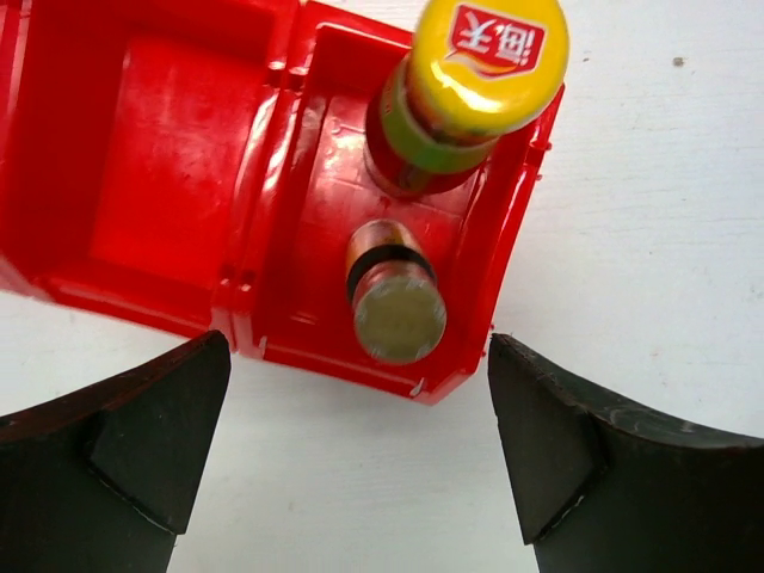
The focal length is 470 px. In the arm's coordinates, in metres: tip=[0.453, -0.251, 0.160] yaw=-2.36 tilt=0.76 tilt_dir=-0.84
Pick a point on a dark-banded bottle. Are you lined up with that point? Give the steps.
Dark-banded bottle: pixel (396, 313)
Spot straight below the gripper: (356, 343)
Error right in the picture ~ 0.012 m
Error up in the picture ~ 0.011 m
Picture right, in the arm's axes = (cos(yaw), sin(yaw)) = (cos(-2.36), sin(-2.36)) = (-0.710, -0.704)
Picture up, in the arm's axes = (-sin(yaw), cos(yaw)) = (0.704, -0.710)
Move = error right * picture right + error up * picture up = 0.012 * (-0.710, -0.704) + 0.011 * (0.704, -0.710) = (-0.001, -0.016) m
Target = tip + move = (0.453, -0.251) + (-0.001, -0.016) = (0.452, -0.267) m
Length of the move = sqrt((-0.001)**2 + (-0.016)**2) = 0.016 m
Lined up (within 0.02 m)? 0.016 < 0.02, so yes
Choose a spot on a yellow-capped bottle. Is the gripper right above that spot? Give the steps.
Yellow-capped bottle: pixel (487, 60)
Spot straight below the gripper: (356, 343)
Error right in the picture ~ 0.027 m
Error up in the picture ~ 0.071 m
Picture right, in the arm's axes = (cos(yaw), sin(yaw)) = (cos(-2.36), sin(-2.36)) = (-0.710, -0.704)
Picture up, in the arm's axes = (-sin(yaw), cos(yaw)) = (0.704, -0.710)
Move = error right * picture right + error up * picture up = 0.027 * (-0.710, -0.704) + 0.071 * (0.704, -0.710) = (0.031, -0.069) m
Target = tip + move = (0.453, -0.251) + (0.031, -0.069) = (0.484, -0.320) m
Length of the move = sqrt(0.031**2 + (-0.069)**2) = 0.076 m
Lined up (within 0.02 m)? 0.076 >= 0.02, so no
